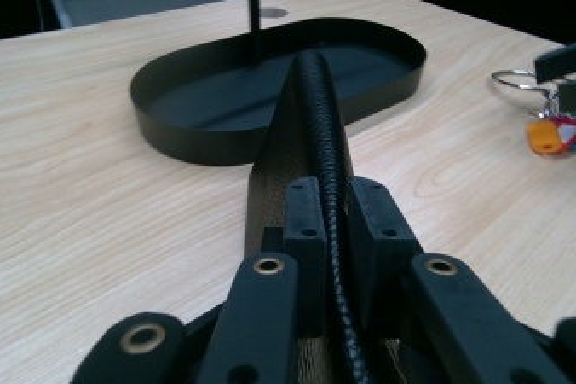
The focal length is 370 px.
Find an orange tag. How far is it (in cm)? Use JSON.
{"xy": [544, 135], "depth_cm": 30.8}
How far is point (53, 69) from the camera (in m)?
0.375
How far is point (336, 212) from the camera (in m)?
0.110
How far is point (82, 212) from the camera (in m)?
0.232
